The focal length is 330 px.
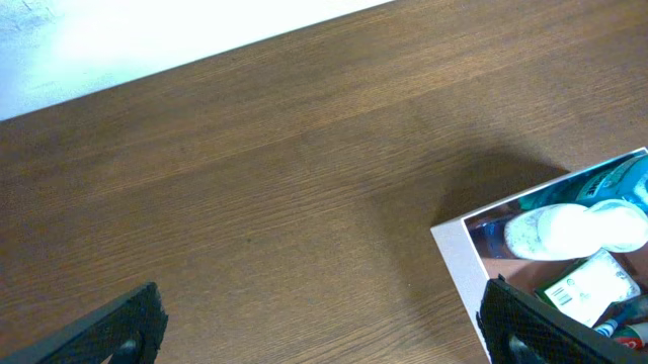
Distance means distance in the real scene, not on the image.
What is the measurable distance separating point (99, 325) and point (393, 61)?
0.438 metres

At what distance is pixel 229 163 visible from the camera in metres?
0.410

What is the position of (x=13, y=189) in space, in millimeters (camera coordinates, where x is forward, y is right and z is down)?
(410, -393, 9)

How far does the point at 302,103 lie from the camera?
0.426m

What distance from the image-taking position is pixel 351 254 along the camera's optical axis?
0.381 metres

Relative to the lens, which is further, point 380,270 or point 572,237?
point 380,270

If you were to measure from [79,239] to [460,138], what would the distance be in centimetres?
48.3

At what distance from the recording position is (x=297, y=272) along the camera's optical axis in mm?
378

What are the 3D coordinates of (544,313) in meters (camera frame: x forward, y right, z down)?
(0.071, 0.048, 0.029)

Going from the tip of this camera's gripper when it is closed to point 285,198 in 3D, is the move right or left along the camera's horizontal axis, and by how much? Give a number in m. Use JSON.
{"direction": "left", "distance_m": 0.048}

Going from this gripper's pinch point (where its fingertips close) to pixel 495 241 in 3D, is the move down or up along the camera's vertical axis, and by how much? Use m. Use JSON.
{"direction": "down", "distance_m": 0.022}

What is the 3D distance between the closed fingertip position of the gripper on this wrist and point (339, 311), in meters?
0.293

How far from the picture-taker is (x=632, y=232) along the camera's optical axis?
21.5cm

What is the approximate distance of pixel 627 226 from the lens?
0.711 feet

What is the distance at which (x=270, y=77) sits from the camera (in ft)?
1.432

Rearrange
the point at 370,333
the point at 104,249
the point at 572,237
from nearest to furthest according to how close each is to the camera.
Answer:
the point at 572,237, the point at 370,333, the point at 104,249

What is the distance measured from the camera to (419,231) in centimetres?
38.5

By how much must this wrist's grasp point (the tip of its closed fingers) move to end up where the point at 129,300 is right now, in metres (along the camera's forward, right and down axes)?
(-0.015, -0.047, -0.005)

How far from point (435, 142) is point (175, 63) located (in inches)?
14.09

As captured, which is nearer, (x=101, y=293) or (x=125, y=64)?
(x=101, y=293)

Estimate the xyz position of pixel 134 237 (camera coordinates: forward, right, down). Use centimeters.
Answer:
(39.2, -23.0, 6.5)

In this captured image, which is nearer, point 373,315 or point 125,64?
point 373,315

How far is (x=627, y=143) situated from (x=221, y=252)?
515mm

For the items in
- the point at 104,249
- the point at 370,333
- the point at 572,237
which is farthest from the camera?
the point at 104,249

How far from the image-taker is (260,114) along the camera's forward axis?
1.393 feet

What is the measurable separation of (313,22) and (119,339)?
1.500ft

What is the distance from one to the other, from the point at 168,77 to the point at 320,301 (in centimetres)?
35.2
